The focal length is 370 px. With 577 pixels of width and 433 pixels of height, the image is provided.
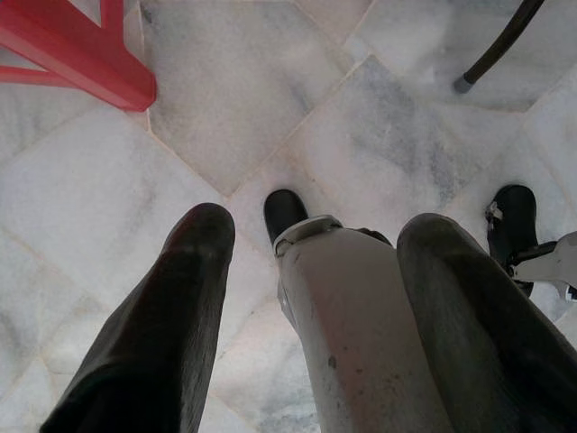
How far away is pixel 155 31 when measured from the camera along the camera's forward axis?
0.583m

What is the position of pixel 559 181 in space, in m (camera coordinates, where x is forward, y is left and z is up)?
(0.608, -0.449, 0.056)

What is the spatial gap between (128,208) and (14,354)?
33.0 cm

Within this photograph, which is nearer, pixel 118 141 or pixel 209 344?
pixel 209 344

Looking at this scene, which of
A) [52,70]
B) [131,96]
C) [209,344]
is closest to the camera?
[209,344]

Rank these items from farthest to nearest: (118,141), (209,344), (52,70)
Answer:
(118,141) → (52,70) → (209,344)

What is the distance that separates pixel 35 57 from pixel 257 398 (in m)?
0.588

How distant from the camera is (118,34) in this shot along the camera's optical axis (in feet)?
1.582

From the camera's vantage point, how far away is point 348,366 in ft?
0.338

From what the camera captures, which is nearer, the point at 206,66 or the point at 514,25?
the point at 514,25

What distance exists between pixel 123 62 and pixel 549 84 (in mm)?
654

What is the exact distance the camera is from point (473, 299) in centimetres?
6.6

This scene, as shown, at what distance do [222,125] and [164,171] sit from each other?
0.398 ft

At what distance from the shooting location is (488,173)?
1.996ft

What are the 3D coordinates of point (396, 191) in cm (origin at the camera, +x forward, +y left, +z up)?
(61.3, -17.7, 4.0)

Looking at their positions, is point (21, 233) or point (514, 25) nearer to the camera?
point (514, 25)

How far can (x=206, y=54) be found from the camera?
588 millimetres

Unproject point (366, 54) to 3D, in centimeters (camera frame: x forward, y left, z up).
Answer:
(59.1, -12.4, 25.9)

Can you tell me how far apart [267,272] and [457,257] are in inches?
21.98

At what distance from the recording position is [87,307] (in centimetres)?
62.8

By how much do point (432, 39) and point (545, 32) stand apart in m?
0.181

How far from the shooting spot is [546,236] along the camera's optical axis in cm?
61.6

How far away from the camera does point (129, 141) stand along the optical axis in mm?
600
